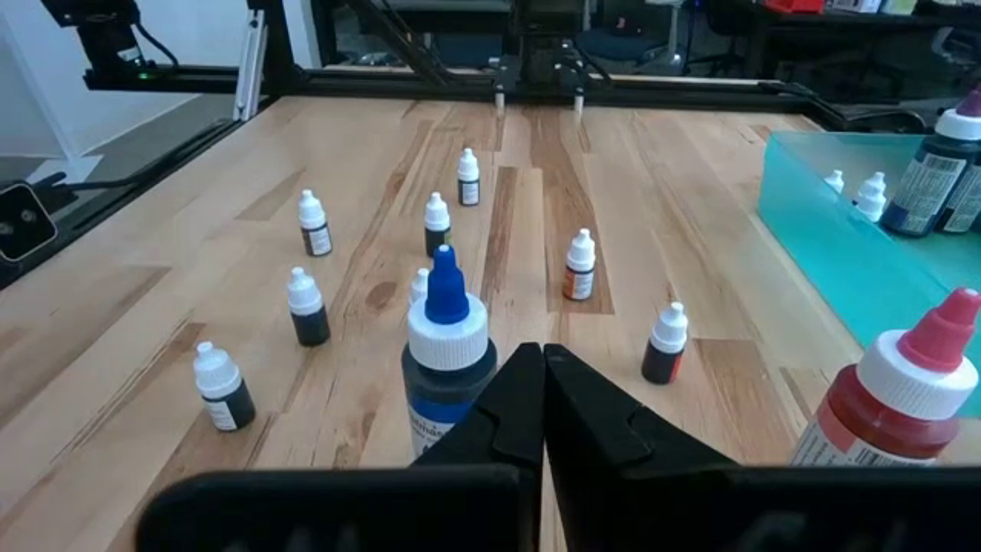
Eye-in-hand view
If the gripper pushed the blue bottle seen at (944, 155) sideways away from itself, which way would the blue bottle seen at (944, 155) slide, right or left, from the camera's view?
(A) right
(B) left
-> (A)
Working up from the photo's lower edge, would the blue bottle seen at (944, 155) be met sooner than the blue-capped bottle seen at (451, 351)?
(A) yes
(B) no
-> (B)
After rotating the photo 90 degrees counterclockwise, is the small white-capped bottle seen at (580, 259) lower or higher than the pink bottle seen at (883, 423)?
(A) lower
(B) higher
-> (A)
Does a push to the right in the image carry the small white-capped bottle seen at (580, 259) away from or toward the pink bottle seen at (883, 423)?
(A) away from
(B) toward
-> (B)
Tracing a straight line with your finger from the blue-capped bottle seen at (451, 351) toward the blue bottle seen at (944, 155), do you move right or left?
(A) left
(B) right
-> (B)
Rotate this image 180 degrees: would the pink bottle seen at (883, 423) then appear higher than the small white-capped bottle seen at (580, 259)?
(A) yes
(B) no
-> (A)
